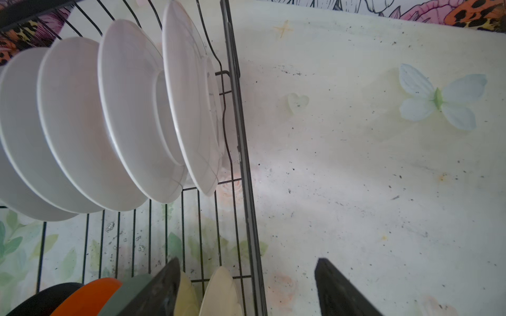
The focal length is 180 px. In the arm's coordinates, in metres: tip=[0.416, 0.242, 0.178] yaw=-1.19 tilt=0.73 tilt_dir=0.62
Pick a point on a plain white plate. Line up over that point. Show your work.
Plain white plate: at (71, 112)
Where the gripper would land: (269, 234)
Gap right in the picture ≈ -0.141 m
Gap up in the picture ≈ 0.101 m
Picture right, in the arm's axes = (cos(yaw), sin(yaw)) = (cos(-1.19), sin(-1.19)) = (0.372, -0.928)
Picture up, in the arm's axes = (-sin(yaw), cos(yaw)) = (0.928, 0.372)
Move = gap right · picture right + gap up · picture up = -0.141 · (0.372, -0.928) + 0.101 · (0.928, 0.372) = (0.041, 0.168) m
Goal = tip + move = (0.416, 0.242) + (0.041, 0.168) = (0.457, 0.410) m
Length of the move = √(0.041² + 0.168²) = 0.173 m
Already lined up (within 0.02 m)? 0.173 ≥ 0.02, so no
